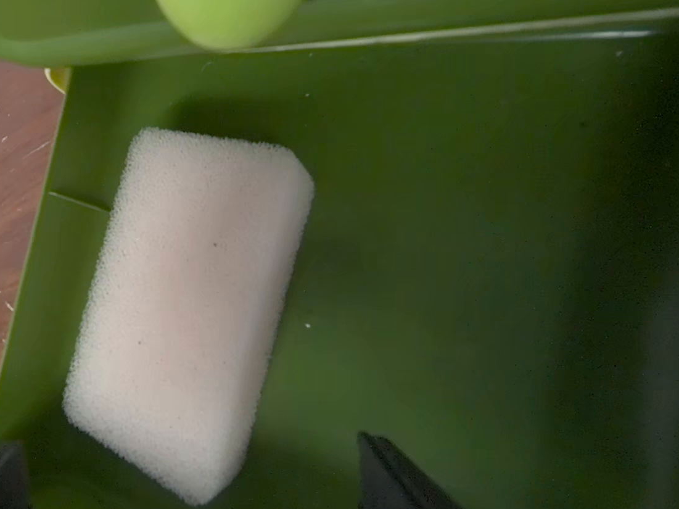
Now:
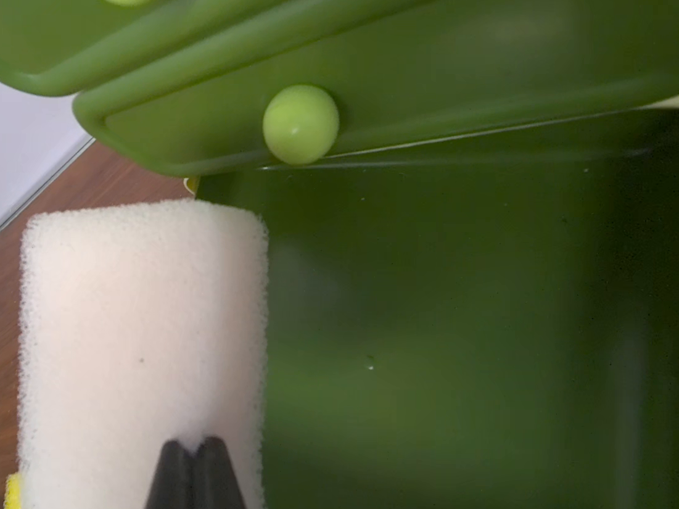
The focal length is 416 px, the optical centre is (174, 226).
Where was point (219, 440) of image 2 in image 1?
moved
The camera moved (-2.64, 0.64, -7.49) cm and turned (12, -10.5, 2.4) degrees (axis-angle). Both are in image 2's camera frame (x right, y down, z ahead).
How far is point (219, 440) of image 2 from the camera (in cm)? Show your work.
Same point in image 1: it moved, so can't triangulate
Estimated depth ≈ 8.9 cm
